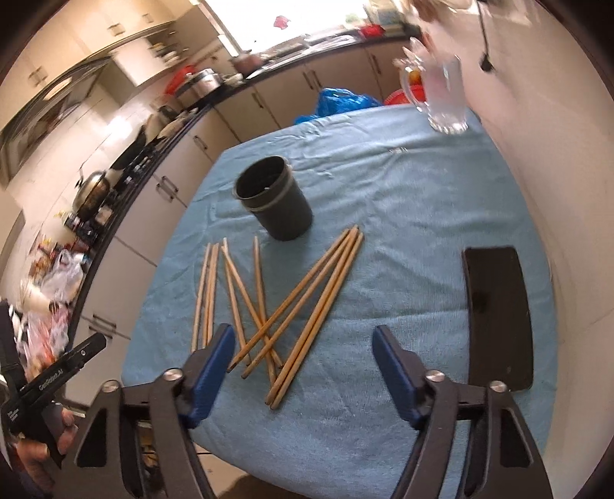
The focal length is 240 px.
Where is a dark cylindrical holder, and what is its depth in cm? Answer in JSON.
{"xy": [282, 196], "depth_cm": 28.0}
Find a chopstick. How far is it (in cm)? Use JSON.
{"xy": [348, 260], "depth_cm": 28.4}
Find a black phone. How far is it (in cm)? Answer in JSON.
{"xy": [499, 318], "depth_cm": 17.1}
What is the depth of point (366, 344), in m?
0.23
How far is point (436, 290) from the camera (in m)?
0.22
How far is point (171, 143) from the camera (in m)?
1.07
